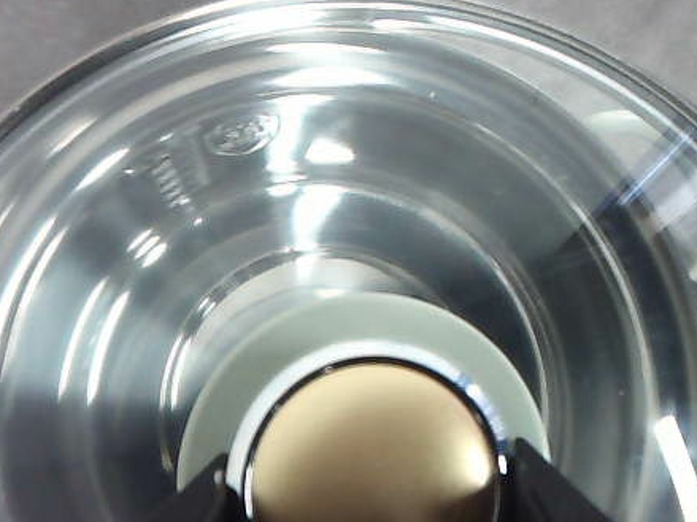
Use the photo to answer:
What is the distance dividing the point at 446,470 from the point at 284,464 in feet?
0.082

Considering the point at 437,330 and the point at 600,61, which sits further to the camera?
the point at 600,61

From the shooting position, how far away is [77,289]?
219 millimetres

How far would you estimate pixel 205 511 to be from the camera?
0.100 meters

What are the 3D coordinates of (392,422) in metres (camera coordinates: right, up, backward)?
(0.007, -0.025, -0.111)

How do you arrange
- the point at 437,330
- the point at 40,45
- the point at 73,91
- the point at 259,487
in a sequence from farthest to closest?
the point at 40,45 → the point at 73,91 → the point at 437,330 → the point at 259,487

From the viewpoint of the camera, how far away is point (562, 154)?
0.212 m

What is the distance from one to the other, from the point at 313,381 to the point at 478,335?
0.044 m

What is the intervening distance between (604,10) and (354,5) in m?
0.289

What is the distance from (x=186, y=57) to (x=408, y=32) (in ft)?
0.188

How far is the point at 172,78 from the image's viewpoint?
18.8 centimetres

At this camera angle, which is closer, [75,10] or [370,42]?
[370,42]

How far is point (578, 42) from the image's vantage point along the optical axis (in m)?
0.185

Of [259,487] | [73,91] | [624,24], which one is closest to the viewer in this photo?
[259,487]

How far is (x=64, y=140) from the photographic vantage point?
18.4 centimetres

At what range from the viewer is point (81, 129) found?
0.185 metres

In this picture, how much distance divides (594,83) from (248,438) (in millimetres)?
135

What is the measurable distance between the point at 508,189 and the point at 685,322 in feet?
0.228

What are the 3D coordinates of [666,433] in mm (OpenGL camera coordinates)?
(101, -55, -225)

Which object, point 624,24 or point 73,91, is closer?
point 73,91

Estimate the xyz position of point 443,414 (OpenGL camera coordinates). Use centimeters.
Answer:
(1.5, -2.4, -11.2)

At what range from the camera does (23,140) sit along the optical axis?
0.583 feet

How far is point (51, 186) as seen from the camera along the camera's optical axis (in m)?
0.189
